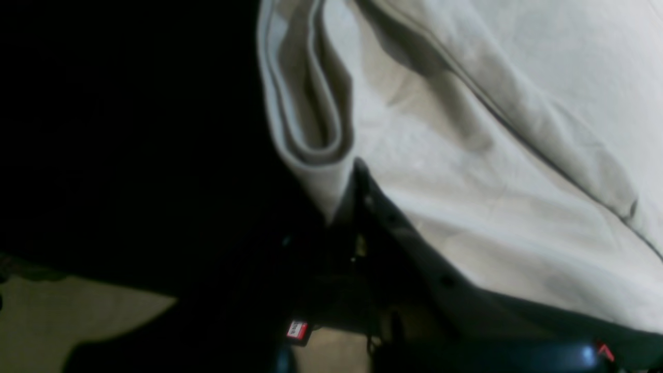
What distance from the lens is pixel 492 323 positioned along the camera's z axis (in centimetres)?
5.4

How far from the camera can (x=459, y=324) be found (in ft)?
0.18

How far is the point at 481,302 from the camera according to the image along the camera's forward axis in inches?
2.30

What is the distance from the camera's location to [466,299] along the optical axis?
59 mm

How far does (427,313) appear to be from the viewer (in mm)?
61

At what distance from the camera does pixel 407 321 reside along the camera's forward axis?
0.07 meters

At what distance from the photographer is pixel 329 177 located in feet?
0.34

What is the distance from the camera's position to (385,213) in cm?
8.6
